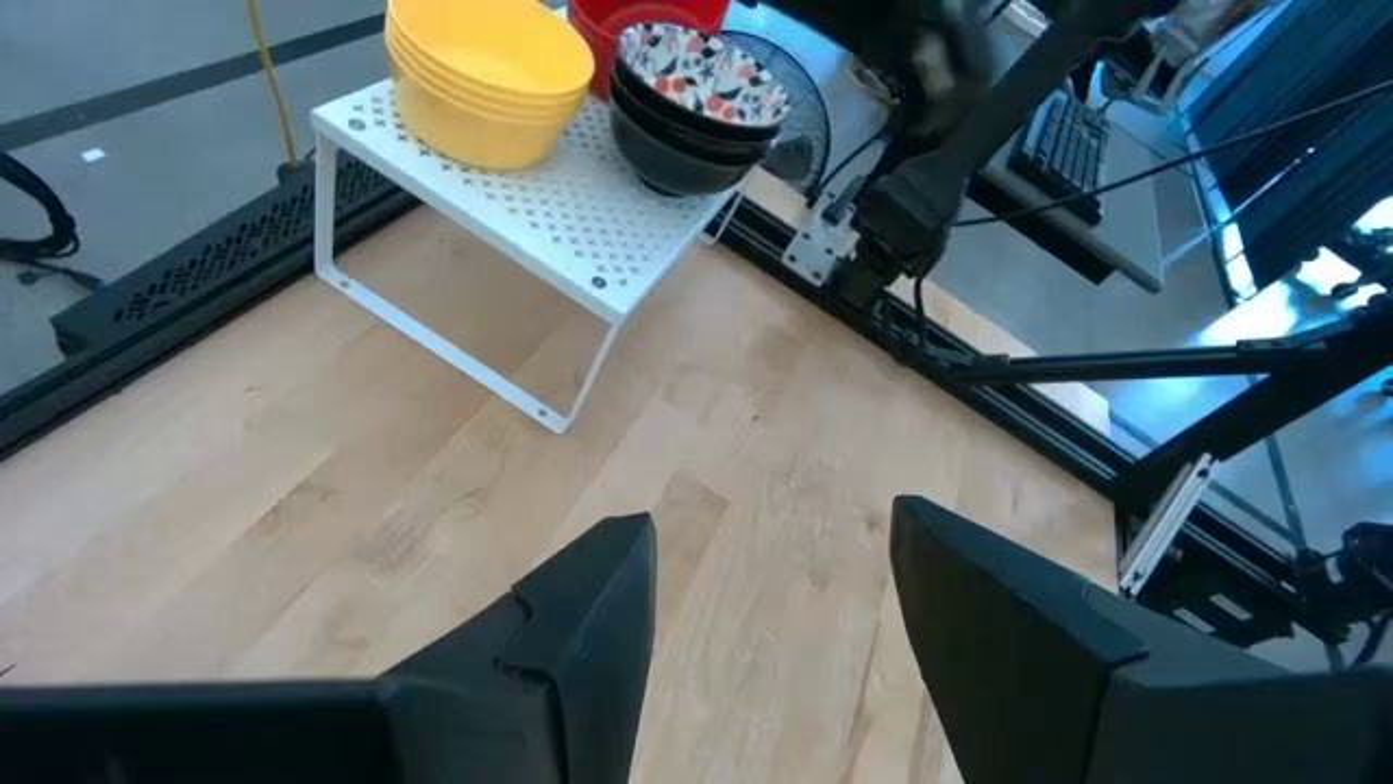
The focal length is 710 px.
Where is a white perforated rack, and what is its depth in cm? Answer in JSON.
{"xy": [569, 214], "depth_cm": 44.4}
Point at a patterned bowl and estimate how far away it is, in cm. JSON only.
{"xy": [708, 79], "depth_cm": 45.7}
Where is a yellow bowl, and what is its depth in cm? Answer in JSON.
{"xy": [501, 42], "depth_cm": 41.3}
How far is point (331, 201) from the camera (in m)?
0.460
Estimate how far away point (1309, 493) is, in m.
3.019
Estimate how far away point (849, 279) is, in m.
0.725
